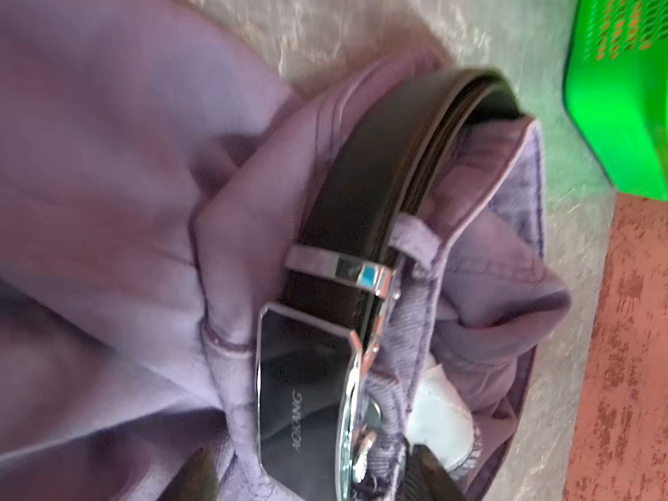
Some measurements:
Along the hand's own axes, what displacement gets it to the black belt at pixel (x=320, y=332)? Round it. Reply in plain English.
The black belt is 0.00m to the right, 0.01m up and 0.03m forward.
